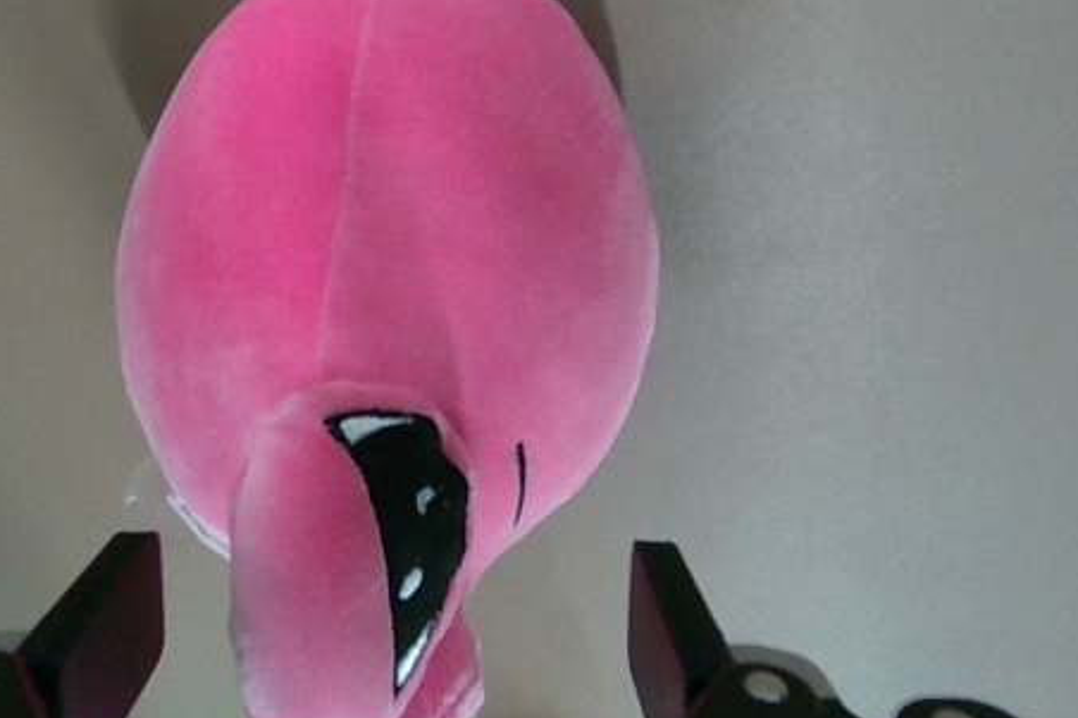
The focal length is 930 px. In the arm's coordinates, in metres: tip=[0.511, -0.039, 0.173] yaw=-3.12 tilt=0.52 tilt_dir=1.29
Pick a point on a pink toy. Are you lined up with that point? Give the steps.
Pink toy: pixel (373, 225)
Going straight down, the gripper lands at: (394, 607)
Offset right in the picture ≈ -0.012 m
Offset up in the picture ≈ 0.048 m
Picture right, in the arm's axes = (cos(yaw), sin(yaw)) = (cos(-3.12), sin(-3.12)) = (-1.000, -0.022)
Picture up, in the arm's axes = (-sin(yaw), cos(yaw)) = (0.022, -1.000)
Move = offset right × picture right + offset up × picture up = -0.012 × (-1.000, -0.022) + 0.048 × (0.022, -1.000) = (0.013, -0.048) m
New position = tip + move = (0.511, -0.039) + (0.013, -0.048) = (0.524, -0.087) m
Length of the move = √(0.013² + (-0.048)²) = 0.050 m
Lined up (within 0.02 m)? 0.050 ≥ 0.02, so no
